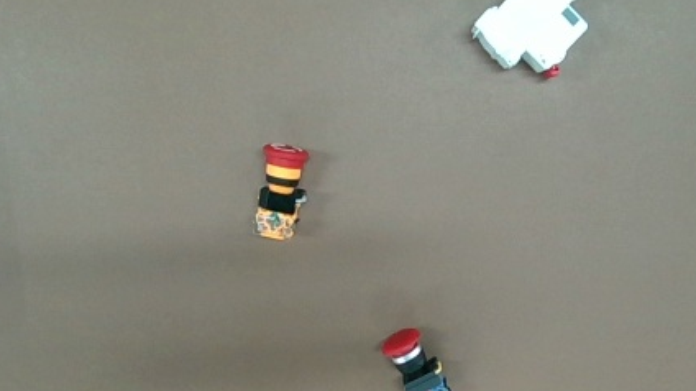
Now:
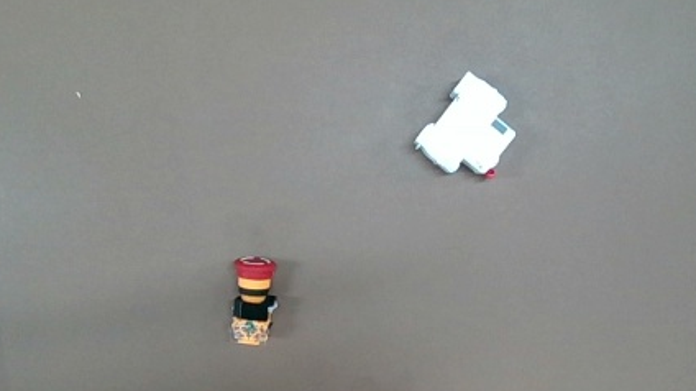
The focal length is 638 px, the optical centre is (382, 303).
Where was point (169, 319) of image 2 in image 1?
[190, 205]
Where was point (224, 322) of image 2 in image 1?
[248, 212]
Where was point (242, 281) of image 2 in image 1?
[270, 169]
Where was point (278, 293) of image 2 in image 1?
[307, 186]
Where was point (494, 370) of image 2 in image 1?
[532, 293]
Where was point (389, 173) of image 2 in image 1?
[441, 63]
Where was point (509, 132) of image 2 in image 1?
[581, 23]
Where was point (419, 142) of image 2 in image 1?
[477, 27]
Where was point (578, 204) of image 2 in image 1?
[646, 117]
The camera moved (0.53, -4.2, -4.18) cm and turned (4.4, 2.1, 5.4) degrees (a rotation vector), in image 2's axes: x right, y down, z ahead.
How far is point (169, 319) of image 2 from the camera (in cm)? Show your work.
In image 1: (190, 205)
Lens distortion: small
Without the rotation = (190, 205) rotated by (-4.4, -2.1, -5.4) degrees = (160, 273)
Disparity in y = 273 - 319 = -46 px
Pixels from centre = 273 - 303 = -30 px
Depth = (focal length * move down - pixels from centre * move ahead) / disparity = (638 * (-4.2) - (-30) * (-4.18)) / (-46) = (-2679.6 - 125.4) / (-46) = -2805 / (-46) = 61.0 cm
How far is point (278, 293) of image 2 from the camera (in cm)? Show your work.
In image 1: (307, 186)
Lens distortion: small
Without the rotation = (307, 186) rotated by (-4.4, -2.1, -5.4) degrees = (276, 244)
Disparity in y = 244 - 293 = -49 px
Pixels from centre = 244 - 303 = -59 px
Depth = (focal length * move down - pixels from centre * move ahead) / disparity = (638 * (-4.2) - (-59) * (-4.18)) / (-49) = (-2679.6 - 246.62) / (-49) = -2926.22 / (-49) = 59.7 cm
